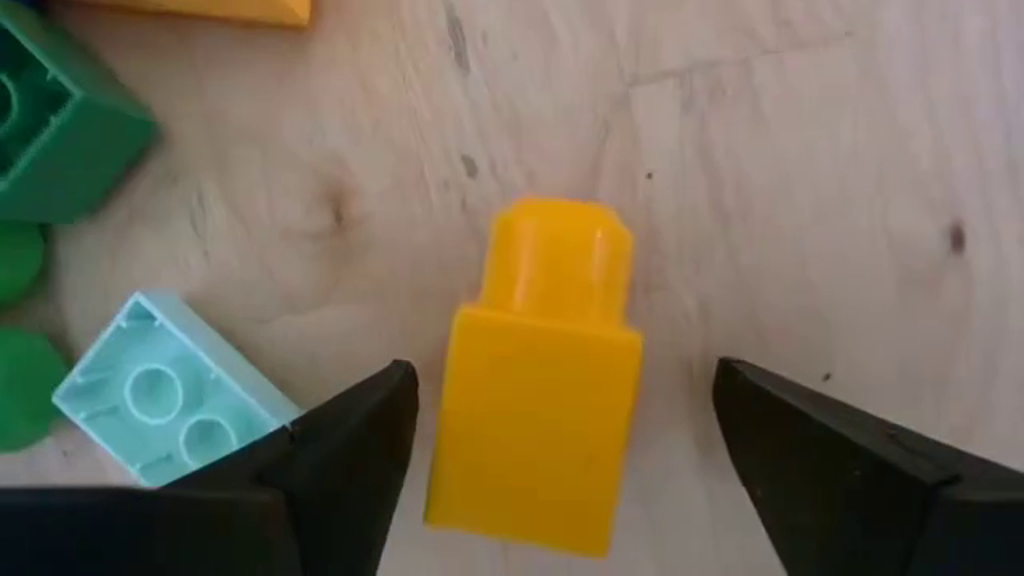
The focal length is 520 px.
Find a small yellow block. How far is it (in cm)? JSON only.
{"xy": [541, 400], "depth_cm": 8.2}
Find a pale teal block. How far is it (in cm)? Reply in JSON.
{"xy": [160, 394], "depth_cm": 11.5}
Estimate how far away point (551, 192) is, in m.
0.112
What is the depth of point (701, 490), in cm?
11.1
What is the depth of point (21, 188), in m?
0.100
